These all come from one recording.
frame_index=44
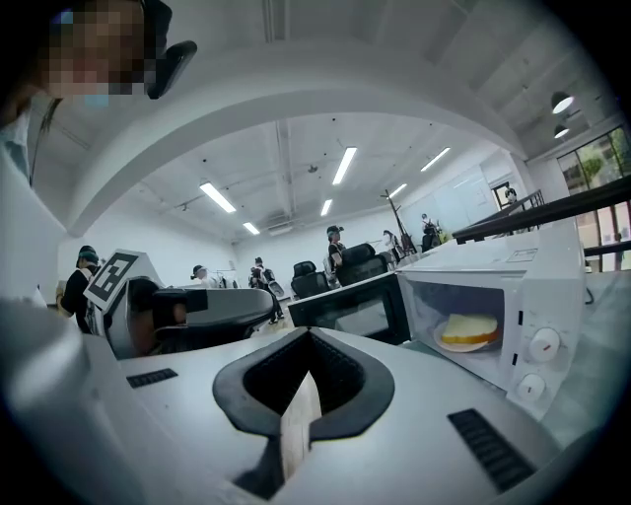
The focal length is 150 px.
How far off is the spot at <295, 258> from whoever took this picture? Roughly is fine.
The distance between the camera and the spot at <295, 258> comes out to 4.8 m.
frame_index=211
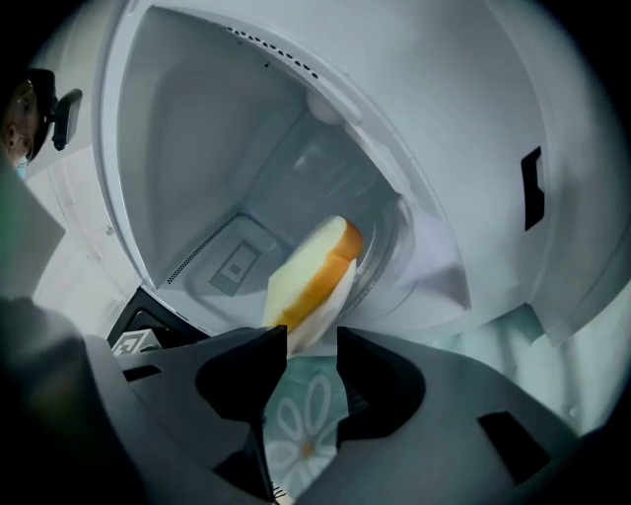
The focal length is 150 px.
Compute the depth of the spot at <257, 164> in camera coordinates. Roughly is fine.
Judging by eye, the spot at <257, 164> is 0.2 m from the camera.
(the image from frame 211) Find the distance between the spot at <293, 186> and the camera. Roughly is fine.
Along the camera's viewing axis, the spot at <293, 186> is 0.3 m out.
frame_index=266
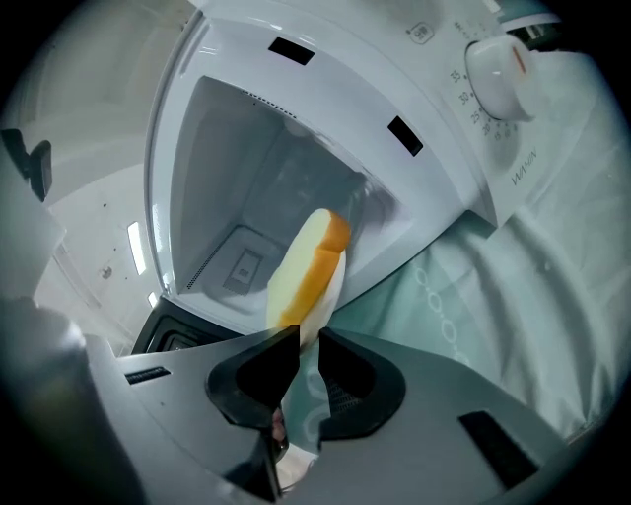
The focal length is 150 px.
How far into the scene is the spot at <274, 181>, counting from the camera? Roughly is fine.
In camera coordinates, the spot at <274, 181> has a depth of 0.3 m.
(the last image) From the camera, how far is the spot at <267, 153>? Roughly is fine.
The estimated depth of the spot at <267, 153> from the camera is 0.3 m.
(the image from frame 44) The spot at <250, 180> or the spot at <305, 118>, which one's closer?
Comparing the spot at <305, 118> and the spot at <250, 180>, the smaller distance from the camera belongs to the spot at <305, 118>.
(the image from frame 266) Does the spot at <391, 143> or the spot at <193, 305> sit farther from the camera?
Of the spot at <391, 143> and the spot at <193, 305>, the more remote from the camera is the spot at <193, 305>.
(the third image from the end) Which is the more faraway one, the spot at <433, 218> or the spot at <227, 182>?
Of the pair the spot at <433, 218> and the spot at <227, 182>, the one farther out is the spot at <433, 218>.
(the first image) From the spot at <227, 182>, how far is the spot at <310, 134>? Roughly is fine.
The real-world distance between the spot at <227, 182> and the spot at <310, 134> is approximately 2.0 m.
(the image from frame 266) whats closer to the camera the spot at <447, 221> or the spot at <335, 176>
Comparing how far the spot at <447, 221> and the spot at <335, 176> are from the camera, the nearer is the spot at <447, 221>.
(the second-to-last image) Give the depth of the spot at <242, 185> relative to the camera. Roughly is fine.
The spot at <242, 185> appears at a camera distance of 0.3 m.
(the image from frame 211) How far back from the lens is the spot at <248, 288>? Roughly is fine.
In camera coordinates, the spot at <248, 288> has a depth of 0.3 m.
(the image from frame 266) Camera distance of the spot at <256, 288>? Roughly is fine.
Judging by eye, the spot at <256, 288> is 0.3 m from the camera.
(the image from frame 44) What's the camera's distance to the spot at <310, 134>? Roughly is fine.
Judging by eye, the spot at <310, 134> is 2.4 m from the camera.
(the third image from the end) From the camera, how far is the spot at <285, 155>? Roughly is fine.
The estimated depth of the spot at <285, 155> from the camera is 2.6 m.
